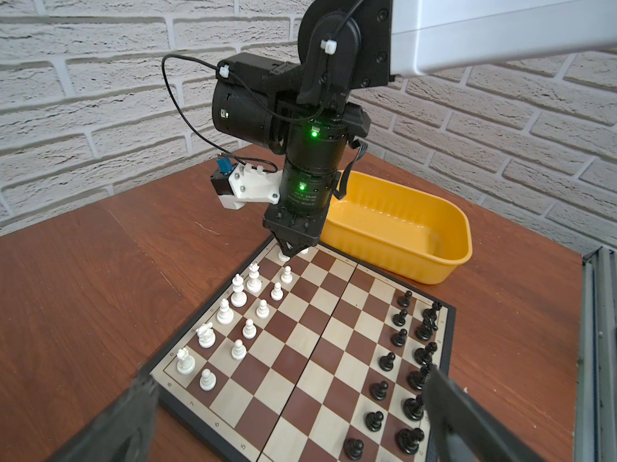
Question: Answer false or true: in the wrist camera view, the gripper is to the right of the white pawn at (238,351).
Answer: true

Question: Relative to the gripper, which way, left or right in the camera view, is the white pawn's sideways misalignment?
Answer: left

